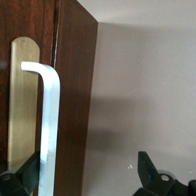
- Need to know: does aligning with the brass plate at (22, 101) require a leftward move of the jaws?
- yes
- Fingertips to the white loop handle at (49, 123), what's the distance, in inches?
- around 2.5 in
